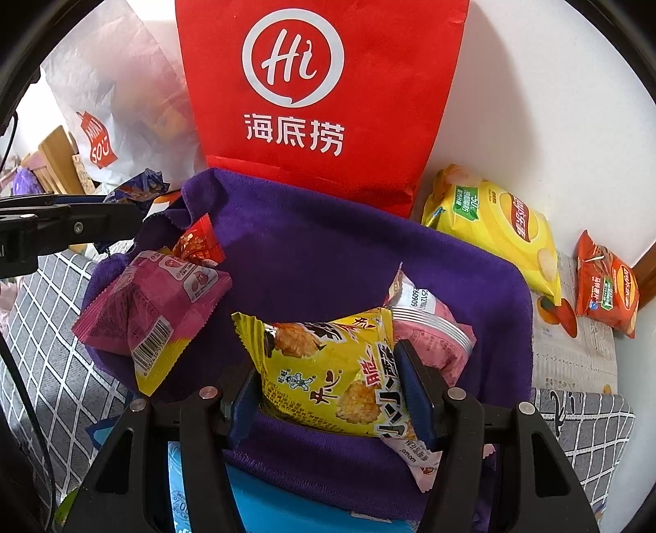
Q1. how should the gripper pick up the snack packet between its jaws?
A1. squeeze it gently so the packet doesn't burst and the snacks inside don't get crushed.

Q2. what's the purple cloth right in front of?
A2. the big red bag

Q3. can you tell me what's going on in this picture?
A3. a black gripper is reaching for a yellow snack packet over a purple cloth, with other colourful snack packets and a big red bag around it.

Q4. What distance separates the point at [374, 463] from the camera, in inches? Round it. Number only.
A4. 5

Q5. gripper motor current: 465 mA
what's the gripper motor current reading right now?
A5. the gripper motor current is 465 mA.

Q6. Quick one: the yellow snack packet @ [332, 369] nearer the lens than the point at [488, 250]?
A6. yes

